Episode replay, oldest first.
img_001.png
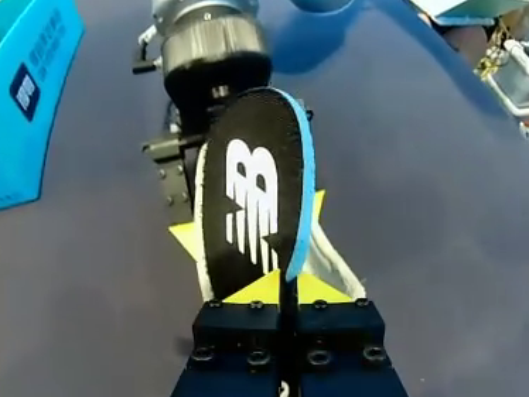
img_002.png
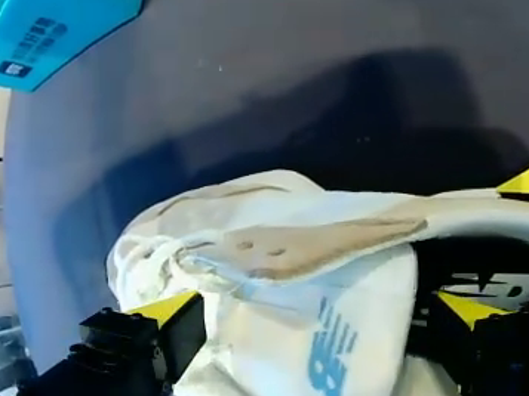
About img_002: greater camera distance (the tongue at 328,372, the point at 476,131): The point at 476,131
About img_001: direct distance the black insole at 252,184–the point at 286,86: 0.250 meters
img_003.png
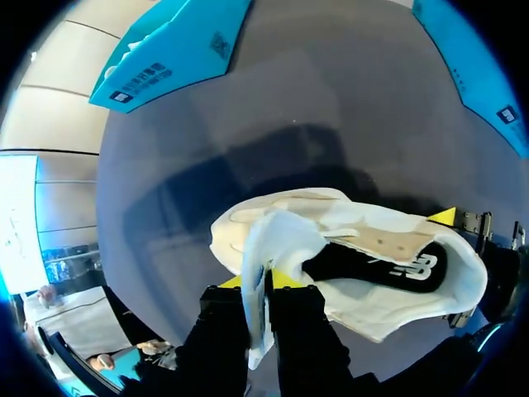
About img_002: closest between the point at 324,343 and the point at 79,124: The point at 324,343
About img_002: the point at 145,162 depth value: 0.256 meters
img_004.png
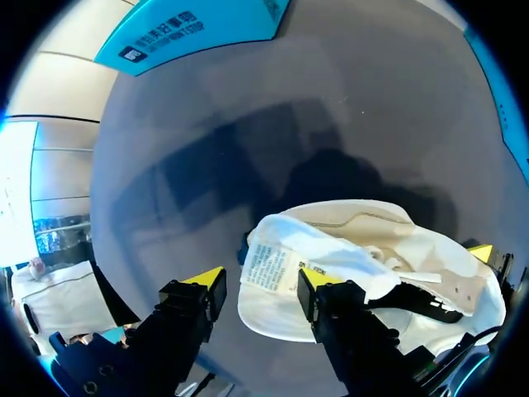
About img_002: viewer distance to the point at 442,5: 0.139 meters
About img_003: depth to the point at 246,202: 0.171 meters
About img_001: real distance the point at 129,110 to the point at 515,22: 2.882 meters
